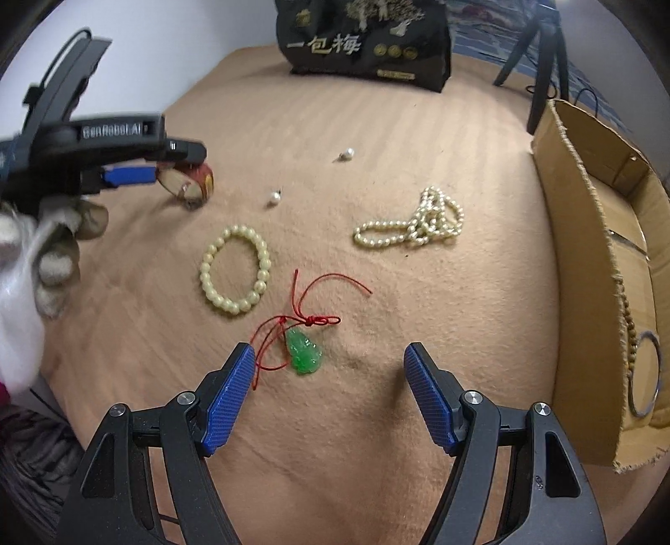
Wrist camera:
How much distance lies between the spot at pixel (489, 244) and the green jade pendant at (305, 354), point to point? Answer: 5.2 in
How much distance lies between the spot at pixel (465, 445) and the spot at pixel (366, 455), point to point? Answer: 3.1 in
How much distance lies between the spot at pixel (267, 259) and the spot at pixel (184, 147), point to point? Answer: 4.1 in
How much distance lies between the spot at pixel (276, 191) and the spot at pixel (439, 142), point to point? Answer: 5.7 in
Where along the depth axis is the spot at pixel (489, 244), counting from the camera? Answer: 5.6 in
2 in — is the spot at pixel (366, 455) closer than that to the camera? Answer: No
